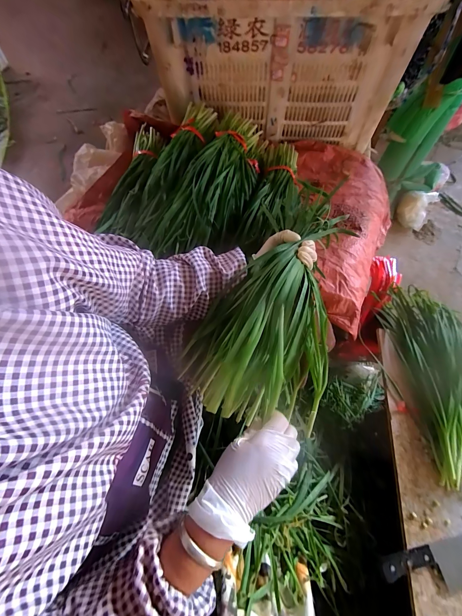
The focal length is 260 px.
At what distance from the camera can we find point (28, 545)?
0.18m

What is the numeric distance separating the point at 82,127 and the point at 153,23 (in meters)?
1.33

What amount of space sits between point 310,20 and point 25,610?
3.160ft

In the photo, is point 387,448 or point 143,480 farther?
point 387,448

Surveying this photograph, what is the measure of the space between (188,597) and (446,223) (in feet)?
5.36

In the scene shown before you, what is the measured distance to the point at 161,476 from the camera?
44.3cm

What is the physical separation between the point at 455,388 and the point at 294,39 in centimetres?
83.8

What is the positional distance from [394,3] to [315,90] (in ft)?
0.63

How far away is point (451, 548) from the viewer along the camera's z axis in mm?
473

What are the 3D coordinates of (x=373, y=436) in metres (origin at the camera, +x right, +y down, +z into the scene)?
(0.391, 0.351, 0.725)

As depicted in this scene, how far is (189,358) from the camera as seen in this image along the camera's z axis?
0.48 m

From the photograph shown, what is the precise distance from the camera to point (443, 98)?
2.844 feet

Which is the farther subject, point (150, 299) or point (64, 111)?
point (64, 111)

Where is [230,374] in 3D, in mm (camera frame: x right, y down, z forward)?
(-1, 92, 368)

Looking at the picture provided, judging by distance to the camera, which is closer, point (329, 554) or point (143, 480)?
point (143, 480)

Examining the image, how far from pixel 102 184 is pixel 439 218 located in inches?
57.97

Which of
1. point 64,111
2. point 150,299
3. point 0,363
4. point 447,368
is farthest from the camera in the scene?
point 64,111

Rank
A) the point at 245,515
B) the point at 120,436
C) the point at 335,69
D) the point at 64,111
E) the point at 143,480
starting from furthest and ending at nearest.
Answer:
the point at 64,111 → the point at 335,69 → the point at 143,480 → the point at 245,515 → the point at 120,436

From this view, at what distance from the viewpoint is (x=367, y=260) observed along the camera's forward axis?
2.099 ft

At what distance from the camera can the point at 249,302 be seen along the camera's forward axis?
1.408ft

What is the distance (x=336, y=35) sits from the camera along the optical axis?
0.59m

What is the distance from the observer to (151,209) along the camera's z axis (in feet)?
1.89

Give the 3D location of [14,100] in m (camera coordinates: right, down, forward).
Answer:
(-1.402, -1.343, 1.708)
